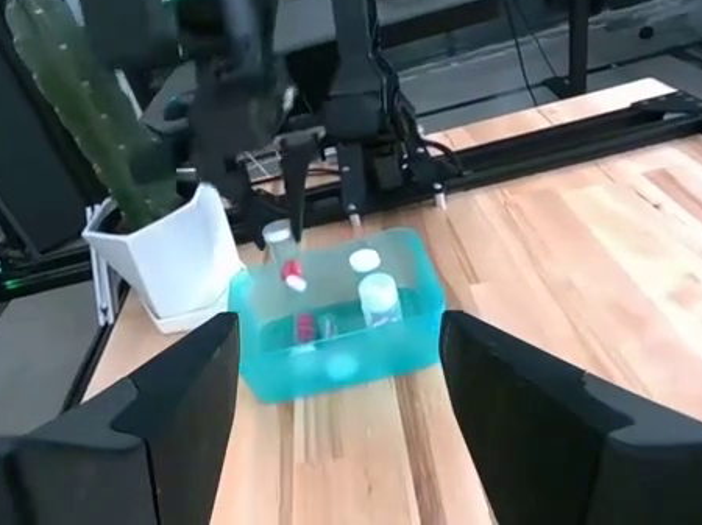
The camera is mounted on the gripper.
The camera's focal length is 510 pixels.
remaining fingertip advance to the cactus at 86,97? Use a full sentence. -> The gripper's remaining advance to be level with the cactus at 86,97 is 14.5 inches.
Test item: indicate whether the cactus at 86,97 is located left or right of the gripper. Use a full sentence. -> To bring the tool in line with the cactus at 86,97, nudge it left.
